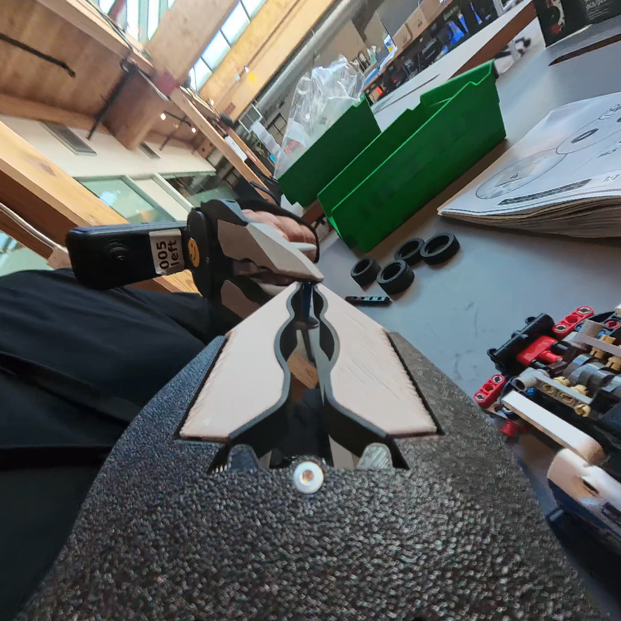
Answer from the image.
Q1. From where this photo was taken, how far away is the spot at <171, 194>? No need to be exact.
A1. about 460 centimetres

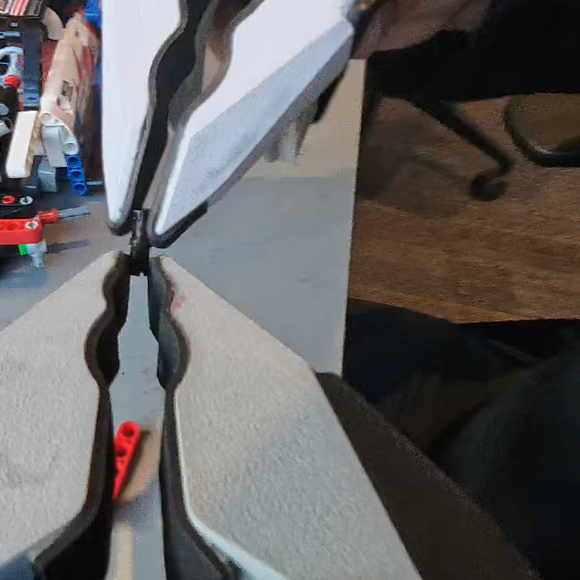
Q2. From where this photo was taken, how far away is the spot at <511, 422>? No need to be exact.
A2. about 23 centimetres

